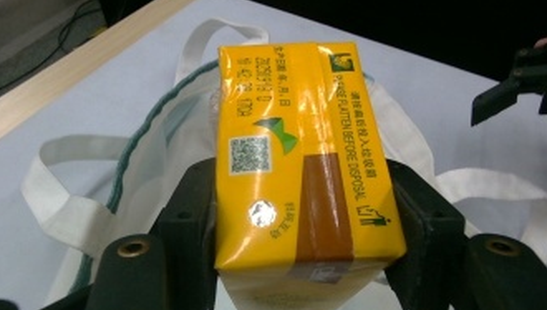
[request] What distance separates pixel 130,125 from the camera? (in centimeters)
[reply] around 35.9 cm
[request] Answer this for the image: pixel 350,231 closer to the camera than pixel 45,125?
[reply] yes
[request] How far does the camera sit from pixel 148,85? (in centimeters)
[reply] around 40.0 cm
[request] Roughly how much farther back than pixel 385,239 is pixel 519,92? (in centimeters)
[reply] around 20.1 cm
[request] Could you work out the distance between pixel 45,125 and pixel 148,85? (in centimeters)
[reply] around 11.1 cm
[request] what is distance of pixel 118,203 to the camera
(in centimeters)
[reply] around 18.8 cm
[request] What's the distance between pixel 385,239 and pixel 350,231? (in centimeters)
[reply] around 0.7 cm
